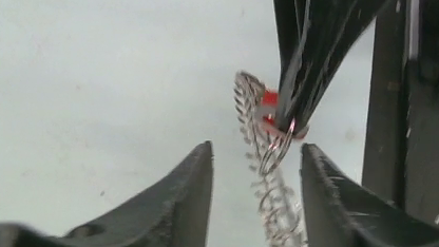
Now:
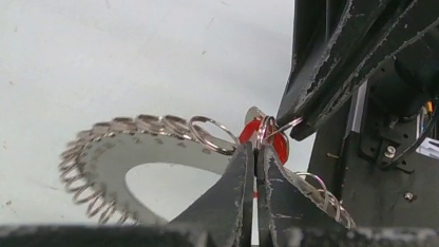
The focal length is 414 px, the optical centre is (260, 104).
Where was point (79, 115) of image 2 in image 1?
[142, 103]
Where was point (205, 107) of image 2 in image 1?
[253, 68]
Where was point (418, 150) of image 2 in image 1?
out of view
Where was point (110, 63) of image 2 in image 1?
[158, 47]
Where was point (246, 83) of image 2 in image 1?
hidden
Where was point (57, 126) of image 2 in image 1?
[125, 117]
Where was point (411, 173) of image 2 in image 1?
out of view
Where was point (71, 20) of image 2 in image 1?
[114, 14]
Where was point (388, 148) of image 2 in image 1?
out of view
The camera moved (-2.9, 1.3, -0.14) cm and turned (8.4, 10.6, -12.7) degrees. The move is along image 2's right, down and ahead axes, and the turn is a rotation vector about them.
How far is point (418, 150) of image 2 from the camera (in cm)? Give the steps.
Match in image 1: out of view, so can't triangulate
Depth by eye ≈ 50.6 cm
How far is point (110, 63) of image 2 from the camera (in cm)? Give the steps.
Match in image 1: (158, 47)
Lens distortion: small
Corrected for the turn = (158, 47) rotated by (-8.4, -10.6, 12.7) degrees = (84, 75)
Shift in x = 84 - 110 = -26 px
Pixels from centre = 84 - 260 = -176 px
Depth = (focal length × move right - pixels from centre × move ahead) / shift = (414 × (-2.9) - (-176) × (-0.14)) / (-26) = (-1200.6 - 24.64) / (-26) = -1225.24 / (-26) = 47.1 cm
